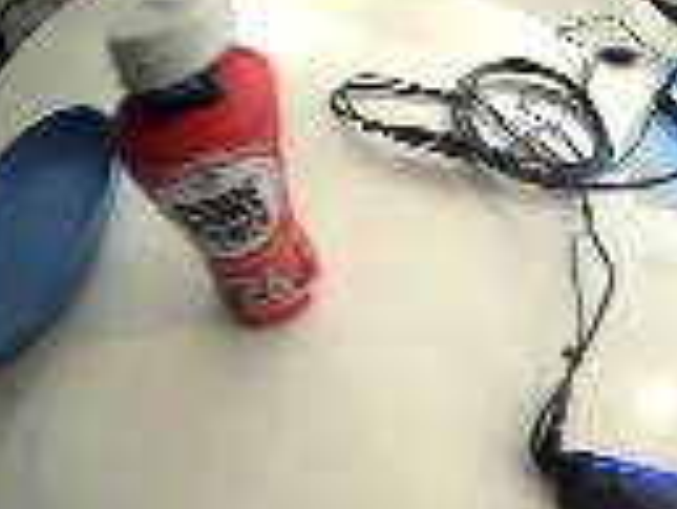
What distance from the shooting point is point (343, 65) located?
397mm

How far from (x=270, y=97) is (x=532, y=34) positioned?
0.43 meters

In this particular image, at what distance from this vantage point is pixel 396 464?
204 mm

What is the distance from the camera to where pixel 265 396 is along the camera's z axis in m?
0.24

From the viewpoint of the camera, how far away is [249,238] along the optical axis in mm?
190

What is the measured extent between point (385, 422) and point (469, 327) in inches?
3.13

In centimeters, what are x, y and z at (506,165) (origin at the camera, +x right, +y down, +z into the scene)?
(12.1, -7.2, 28.4)

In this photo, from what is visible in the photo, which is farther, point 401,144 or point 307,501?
point 401,144

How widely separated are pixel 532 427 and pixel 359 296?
0.14 metres

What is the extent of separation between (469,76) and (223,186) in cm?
29.1

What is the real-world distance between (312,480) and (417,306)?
0.400 ft

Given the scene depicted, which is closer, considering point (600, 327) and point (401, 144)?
point (600, 327)

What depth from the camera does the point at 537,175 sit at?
276 millimetres

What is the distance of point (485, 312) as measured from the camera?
0.24 metres

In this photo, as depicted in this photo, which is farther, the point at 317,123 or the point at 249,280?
the point at 317,123

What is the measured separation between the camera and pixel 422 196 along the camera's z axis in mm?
300

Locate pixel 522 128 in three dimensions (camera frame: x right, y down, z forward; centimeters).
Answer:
(15.7, -12.2, 33.7)

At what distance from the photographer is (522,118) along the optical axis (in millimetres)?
345

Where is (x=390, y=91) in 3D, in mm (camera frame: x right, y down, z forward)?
(39, -152, 371)

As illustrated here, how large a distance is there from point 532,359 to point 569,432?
0.05m

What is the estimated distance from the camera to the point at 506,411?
8.19 inches
